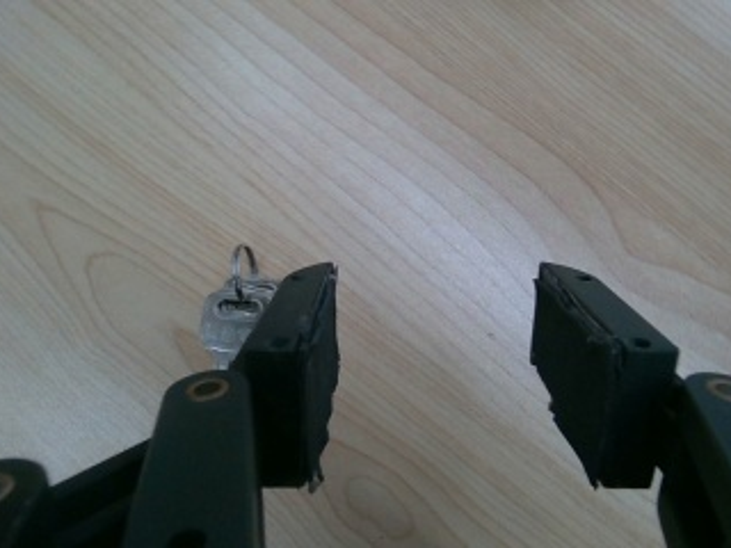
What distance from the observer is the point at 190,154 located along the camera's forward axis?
0.185 m

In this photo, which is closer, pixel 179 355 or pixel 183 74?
pixel 179 355

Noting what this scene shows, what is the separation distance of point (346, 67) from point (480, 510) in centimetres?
16.3

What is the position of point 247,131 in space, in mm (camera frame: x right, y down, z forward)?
(-43, -53, 185)

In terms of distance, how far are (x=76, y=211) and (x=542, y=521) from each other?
0.630 ft

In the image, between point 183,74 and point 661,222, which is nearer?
point 661,222

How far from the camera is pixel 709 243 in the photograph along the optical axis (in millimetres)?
165

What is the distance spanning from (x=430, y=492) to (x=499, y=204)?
99mm

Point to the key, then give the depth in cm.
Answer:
[231, 311], 16.7 cm

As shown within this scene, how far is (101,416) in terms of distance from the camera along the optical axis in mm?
170

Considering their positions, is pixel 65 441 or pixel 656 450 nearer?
pixel 656 450

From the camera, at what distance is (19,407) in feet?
0.566

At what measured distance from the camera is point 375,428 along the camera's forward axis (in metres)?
0.162

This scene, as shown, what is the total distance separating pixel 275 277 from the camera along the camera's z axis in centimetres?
17.4

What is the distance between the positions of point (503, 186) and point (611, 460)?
0.118 m

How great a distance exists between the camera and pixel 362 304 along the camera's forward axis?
170 millimetres

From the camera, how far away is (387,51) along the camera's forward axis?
0.187 m

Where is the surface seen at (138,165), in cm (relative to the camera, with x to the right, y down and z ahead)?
(-8.3, -4.0, 18.6)
